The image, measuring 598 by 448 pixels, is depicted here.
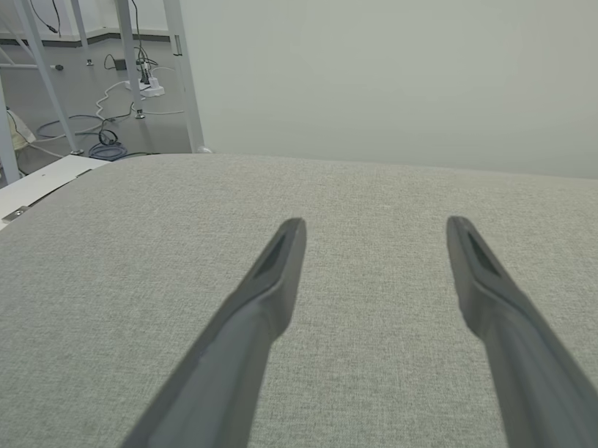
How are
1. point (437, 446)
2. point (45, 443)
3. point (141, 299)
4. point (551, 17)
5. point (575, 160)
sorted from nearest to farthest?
point (437, 446) → point (45, 443) → point (141, 299) → point (551, 17) → point (575, 160)

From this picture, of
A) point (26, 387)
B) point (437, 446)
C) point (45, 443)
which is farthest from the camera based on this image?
point (26, 387)

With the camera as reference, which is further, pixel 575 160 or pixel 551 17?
pixel 575 160

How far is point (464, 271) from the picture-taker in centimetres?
8.4

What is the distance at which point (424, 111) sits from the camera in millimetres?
618

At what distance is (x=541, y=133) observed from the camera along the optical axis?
1.931 ft

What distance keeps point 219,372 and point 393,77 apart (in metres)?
0.625

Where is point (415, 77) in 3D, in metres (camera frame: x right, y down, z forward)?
(0.200, -0.256, 0.586)

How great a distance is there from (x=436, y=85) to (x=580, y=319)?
1.561 feet

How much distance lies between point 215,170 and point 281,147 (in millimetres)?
305

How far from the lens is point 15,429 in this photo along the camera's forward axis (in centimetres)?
21.3

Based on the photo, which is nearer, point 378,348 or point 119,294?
point 378,348

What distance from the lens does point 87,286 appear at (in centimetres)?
29.5

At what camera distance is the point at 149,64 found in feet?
6.960

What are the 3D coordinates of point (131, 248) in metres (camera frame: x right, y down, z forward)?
(-0.140, 0.020, 0.328)

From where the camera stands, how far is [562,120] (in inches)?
22.27

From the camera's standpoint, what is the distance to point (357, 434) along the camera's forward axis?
0.194m

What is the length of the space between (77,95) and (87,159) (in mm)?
1190

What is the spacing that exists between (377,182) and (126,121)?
1.493 metres

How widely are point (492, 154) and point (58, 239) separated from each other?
0.667 meters

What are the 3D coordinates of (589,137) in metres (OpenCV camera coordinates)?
(0.537, -0.161, 0.571)

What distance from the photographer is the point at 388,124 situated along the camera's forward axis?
64.8 centimetres

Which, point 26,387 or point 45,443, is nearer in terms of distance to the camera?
point 45,443
